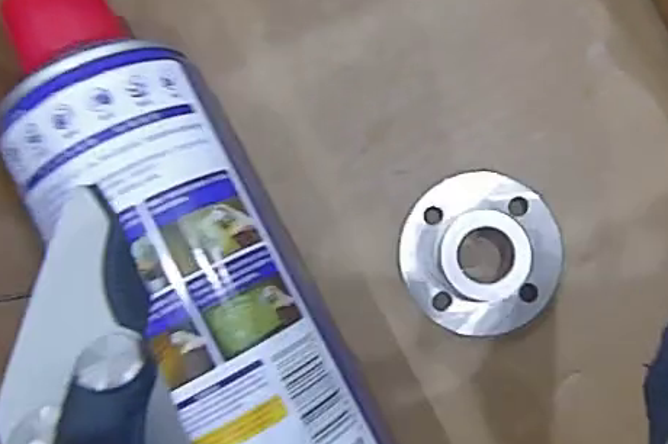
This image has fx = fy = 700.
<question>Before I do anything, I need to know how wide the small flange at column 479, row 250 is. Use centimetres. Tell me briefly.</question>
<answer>About 5.8 centimetres across.</answer>
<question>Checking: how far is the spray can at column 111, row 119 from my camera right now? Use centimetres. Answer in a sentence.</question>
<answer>I'd estimate 19.0 centimetres.</answer>
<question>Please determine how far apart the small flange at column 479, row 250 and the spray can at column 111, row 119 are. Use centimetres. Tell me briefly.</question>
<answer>Best guess: 12.7 centimetres.</answer>
